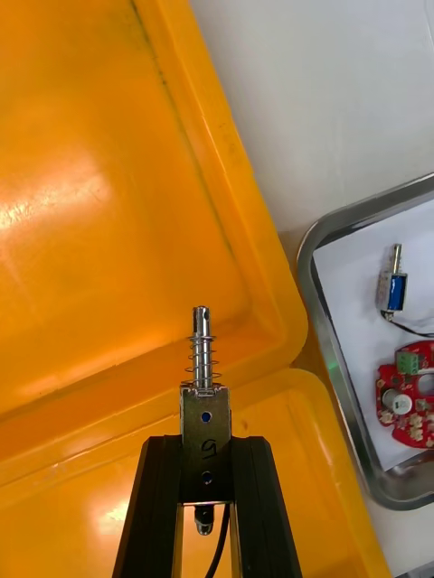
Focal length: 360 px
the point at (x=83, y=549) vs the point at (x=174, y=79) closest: The point at (x=174, y=79).
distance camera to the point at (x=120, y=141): 24.5 cm.
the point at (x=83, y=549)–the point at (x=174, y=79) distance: 37.3 cm.
